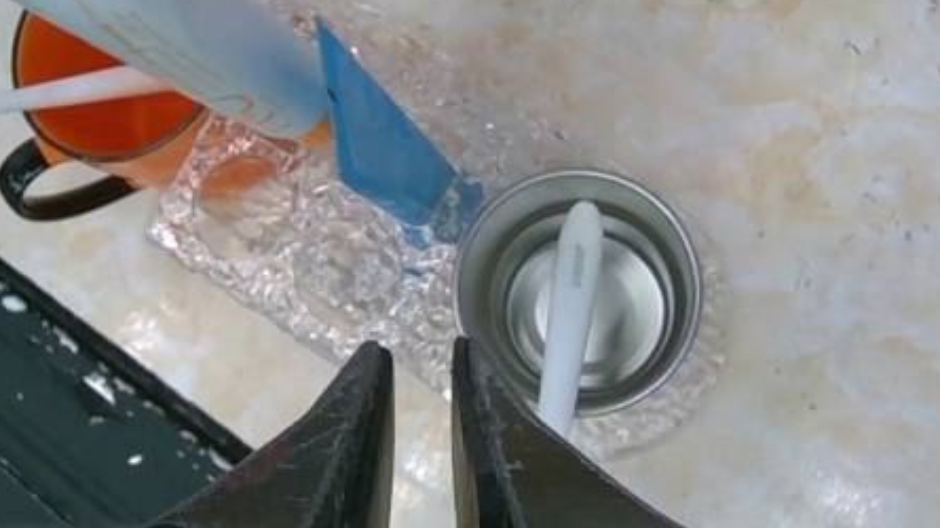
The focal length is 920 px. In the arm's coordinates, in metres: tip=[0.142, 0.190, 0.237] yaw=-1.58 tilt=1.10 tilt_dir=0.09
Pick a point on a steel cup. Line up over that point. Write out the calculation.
Steel cup: at (628, 309)
Going straight down, the gripper lands at: (540, 405)
Error right in the picture ≈ 0.036 m
Error up in the picture ≈ 0.030 m
Picture right, in the arm's axes = (cos(yaw), sin(yaw)) = (cos(-1.58), sin(-1.58)) = (-0.009, -1.000)
Picture up, in the arm's axes = (-sin(yaw), cos(yaw)) = (1.000, -0.009)
Move = error right · picture right + error up · picture up = 0.036 · (-0.009, -1.000) + 0.030 · (1.000, -0.009) = (0.030, -0.036) m
New position = tip + move = (0.142, 0.190) + (0.030, -0.036) = (0.172, 0.154) m
Length of the move = √(0.030² + (-0.036)²) = 0.047 m
Already lined up (within 0.02 m)? 0.047 ≥ 0.02, so no
